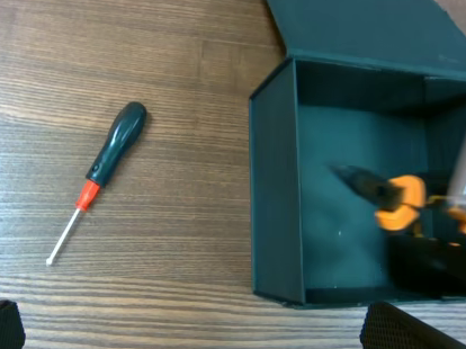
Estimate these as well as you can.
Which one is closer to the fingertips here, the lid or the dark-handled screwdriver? The dark-handled screwdriver is nearest.
